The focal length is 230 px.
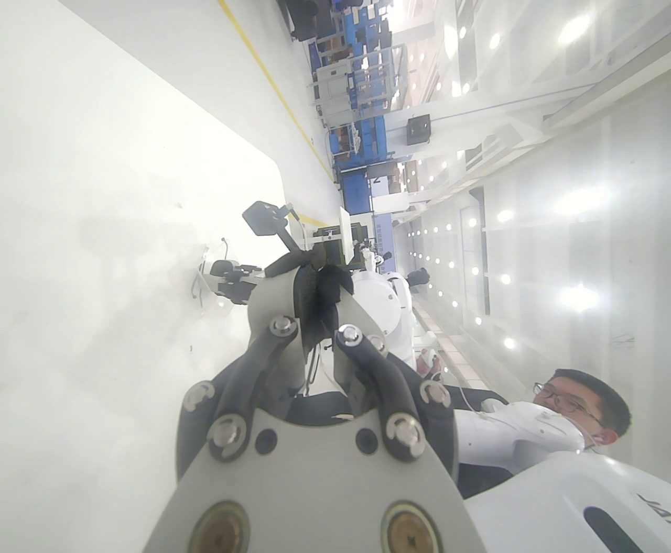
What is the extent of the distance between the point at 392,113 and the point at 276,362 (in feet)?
17.782

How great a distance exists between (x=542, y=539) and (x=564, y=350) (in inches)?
202.49

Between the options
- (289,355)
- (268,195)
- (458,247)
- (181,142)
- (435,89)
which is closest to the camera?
(289,355)

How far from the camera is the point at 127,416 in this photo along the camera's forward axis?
24.3 centimetres

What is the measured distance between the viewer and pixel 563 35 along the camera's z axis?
11.469 feet

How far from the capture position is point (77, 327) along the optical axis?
212 millimetres

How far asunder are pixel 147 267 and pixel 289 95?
3.745 metres

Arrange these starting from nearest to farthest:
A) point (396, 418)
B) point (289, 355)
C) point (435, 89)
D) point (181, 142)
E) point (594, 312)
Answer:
point (396, 418)
point (289, 355)
point (181, 142)
point (594, 312)
point (435, 89)

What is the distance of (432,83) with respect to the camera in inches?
200.10

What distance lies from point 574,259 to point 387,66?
4495 millimetres

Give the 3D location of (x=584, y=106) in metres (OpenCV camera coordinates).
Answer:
(3.807, -2.452, 3.399)

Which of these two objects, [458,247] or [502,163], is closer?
[502,163]

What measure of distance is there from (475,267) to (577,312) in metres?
2.162

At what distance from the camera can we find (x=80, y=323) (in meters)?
0.214

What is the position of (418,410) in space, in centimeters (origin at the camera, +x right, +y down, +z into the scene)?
(2.9, 4.1, 7.1)

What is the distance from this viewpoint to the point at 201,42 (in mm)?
1589

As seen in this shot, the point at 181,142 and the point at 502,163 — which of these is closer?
the point at 181,142

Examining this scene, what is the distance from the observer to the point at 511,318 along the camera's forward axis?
183.67 inches

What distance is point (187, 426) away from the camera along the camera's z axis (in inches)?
2.68

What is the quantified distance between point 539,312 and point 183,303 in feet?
18.305

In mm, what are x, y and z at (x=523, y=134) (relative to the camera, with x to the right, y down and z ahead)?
(3404, -2385, 3965)

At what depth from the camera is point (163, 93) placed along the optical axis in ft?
1.136

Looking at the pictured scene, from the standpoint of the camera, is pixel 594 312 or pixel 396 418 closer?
pixel 396 418
